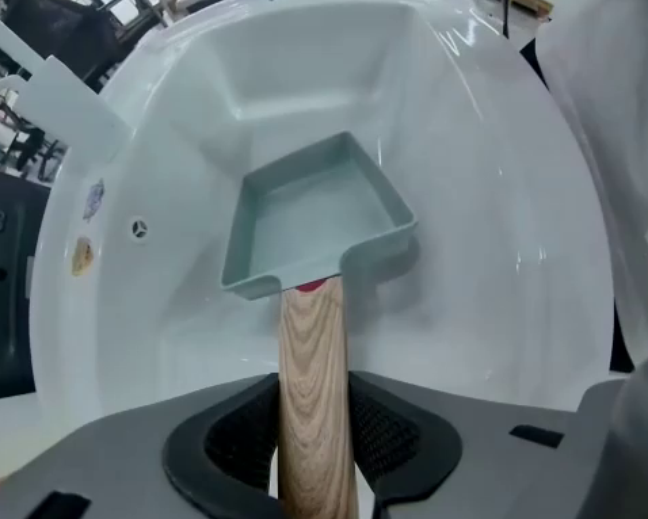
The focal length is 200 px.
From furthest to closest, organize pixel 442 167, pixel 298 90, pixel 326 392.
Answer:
1. pixel 298 90
2. pixel 442 167
3. pixel 326 392

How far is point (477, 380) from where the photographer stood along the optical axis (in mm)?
117

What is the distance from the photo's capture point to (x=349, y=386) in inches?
3.40

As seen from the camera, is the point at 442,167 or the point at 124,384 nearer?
the point at 124,384

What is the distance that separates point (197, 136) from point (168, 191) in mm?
94

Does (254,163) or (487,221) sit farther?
(254,163)

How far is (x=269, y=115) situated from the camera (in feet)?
0.960

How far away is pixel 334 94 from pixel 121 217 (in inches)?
12.56

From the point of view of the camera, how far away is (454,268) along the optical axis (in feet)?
0.519

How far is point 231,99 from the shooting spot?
0.864ft

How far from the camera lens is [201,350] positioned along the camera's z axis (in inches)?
5.98

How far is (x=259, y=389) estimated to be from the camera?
0.075 meters

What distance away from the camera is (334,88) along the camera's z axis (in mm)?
263

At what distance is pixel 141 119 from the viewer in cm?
14.2

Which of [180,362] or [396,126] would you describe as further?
[396,126]

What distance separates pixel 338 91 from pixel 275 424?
38.4cm

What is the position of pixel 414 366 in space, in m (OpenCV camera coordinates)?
(0.068, 0.078, 0.135)

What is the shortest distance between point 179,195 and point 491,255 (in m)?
0.316

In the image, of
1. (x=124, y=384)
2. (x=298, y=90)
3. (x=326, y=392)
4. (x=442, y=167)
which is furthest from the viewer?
(x=298, y=90)

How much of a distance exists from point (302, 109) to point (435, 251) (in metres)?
0.285

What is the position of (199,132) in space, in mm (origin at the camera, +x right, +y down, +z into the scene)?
(-159, -173, 222)

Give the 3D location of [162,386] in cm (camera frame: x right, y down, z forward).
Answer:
(-15.5, 12.2, 14.1)

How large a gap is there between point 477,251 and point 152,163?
31.9 centimetres
